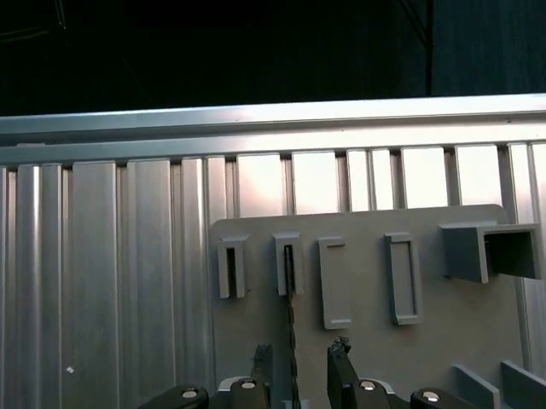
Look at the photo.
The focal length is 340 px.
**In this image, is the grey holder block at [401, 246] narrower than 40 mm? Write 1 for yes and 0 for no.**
1

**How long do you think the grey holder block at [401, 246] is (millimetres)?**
It's about 59 mm long.

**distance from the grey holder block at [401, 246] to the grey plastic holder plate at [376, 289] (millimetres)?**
My estimate is 34 mm.

